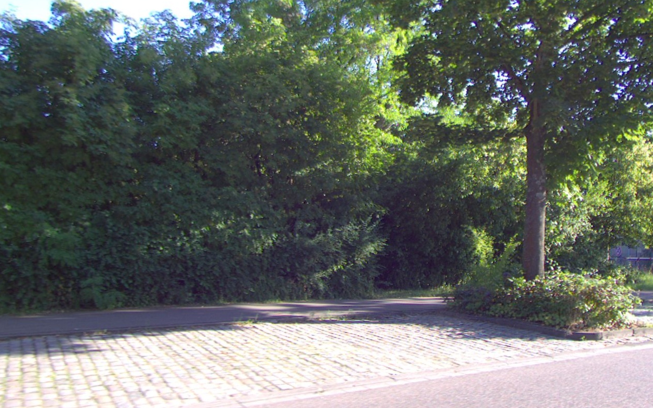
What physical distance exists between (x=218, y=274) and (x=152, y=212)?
2077mm

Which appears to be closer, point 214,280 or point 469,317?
point 469,317

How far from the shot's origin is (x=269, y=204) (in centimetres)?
1363

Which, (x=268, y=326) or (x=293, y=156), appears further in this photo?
(x=293, y=156)

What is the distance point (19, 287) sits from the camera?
33.3ft

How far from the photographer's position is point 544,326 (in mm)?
9599

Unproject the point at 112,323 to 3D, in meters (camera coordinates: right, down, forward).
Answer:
(-3.84, 2.05, 8.98)

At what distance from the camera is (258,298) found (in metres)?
12.8

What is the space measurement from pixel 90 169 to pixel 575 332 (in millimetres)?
10312

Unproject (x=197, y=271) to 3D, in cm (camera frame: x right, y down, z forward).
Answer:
(-308, 155, 1203)

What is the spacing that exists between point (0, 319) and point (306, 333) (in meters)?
5.58

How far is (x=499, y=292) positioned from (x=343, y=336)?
4.33m

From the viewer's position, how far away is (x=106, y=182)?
1195 cm

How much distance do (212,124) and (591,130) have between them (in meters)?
8.50

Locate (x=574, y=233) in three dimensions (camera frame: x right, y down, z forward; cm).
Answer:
(1098, 129, 2280)

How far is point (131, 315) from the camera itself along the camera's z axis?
9852 millimetres

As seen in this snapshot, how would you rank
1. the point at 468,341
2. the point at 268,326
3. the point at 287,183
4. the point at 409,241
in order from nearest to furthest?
the point at 468,341 < the point at 268,326 < the point at 287,183 < the point at 409,241

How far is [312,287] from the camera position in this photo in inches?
543

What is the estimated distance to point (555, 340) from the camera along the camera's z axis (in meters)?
8.98

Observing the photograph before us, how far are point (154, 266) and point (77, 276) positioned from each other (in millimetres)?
1588

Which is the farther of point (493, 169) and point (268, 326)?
point (493, 169)

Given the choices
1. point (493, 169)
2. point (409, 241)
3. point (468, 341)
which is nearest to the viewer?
point (468, 341)

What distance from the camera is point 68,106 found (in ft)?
33.1
